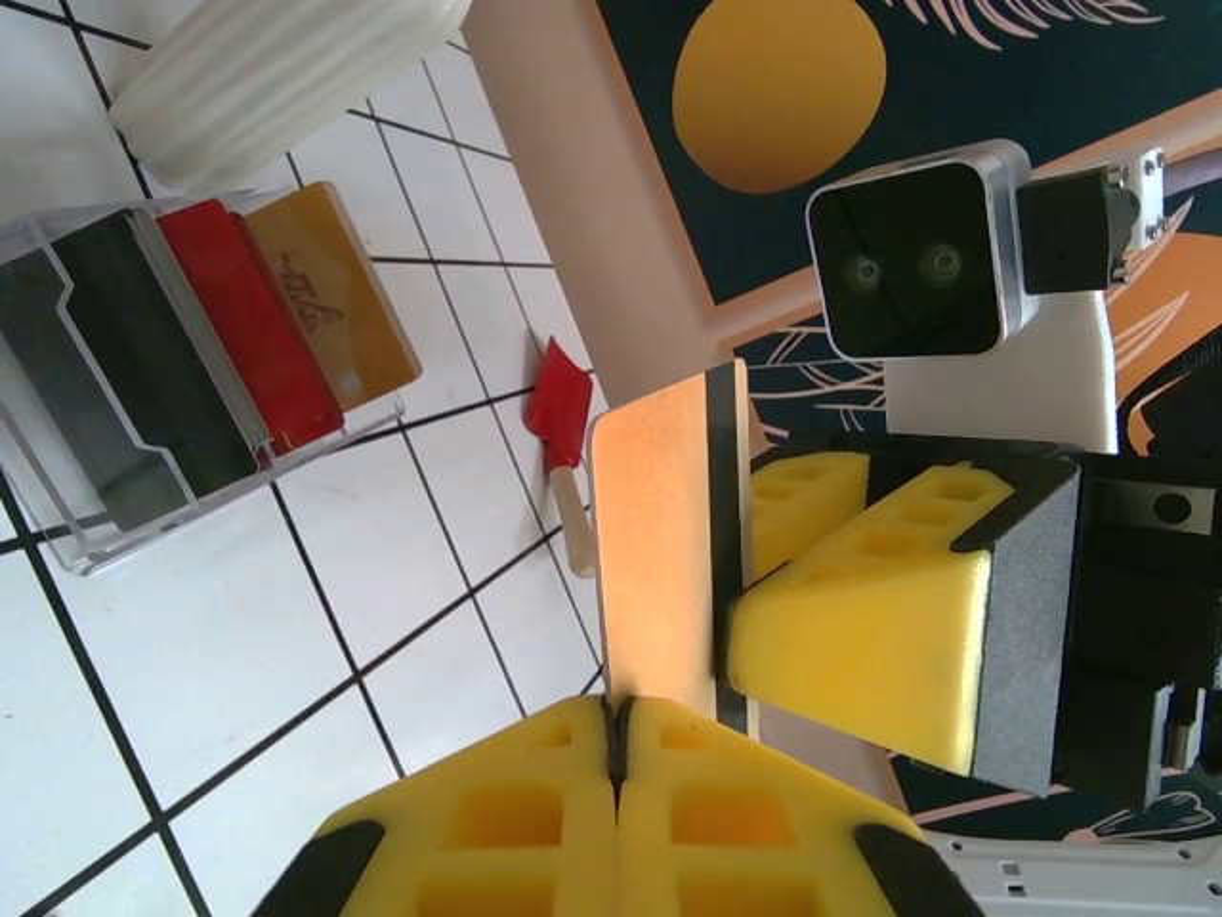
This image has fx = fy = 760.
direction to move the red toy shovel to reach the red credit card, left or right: left
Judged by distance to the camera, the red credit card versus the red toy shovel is closer.
